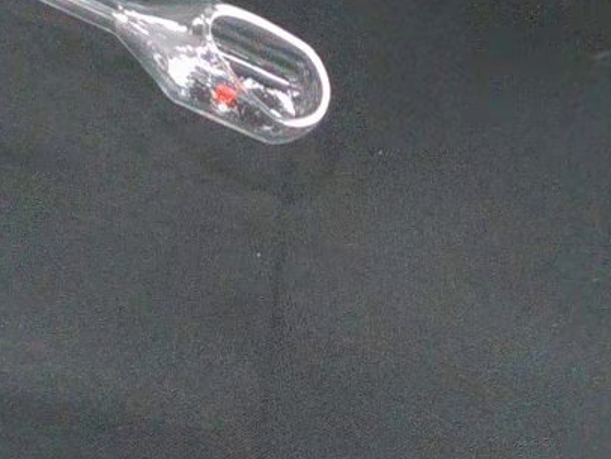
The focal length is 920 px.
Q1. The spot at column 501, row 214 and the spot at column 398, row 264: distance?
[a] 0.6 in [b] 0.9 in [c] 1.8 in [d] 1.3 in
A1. [c]

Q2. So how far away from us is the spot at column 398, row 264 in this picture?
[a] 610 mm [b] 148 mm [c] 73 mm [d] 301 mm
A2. [d]

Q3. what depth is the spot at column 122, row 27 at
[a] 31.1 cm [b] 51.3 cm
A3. [a]

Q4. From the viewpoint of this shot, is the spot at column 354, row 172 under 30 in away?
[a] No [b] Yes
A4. [b]

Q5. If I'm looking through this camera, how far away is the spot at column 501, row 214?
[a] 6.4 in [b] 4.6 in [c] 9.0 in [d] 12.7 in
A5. [d]

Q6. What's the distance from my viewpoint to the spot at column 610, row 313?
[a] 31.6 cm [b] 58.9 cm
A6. [a]

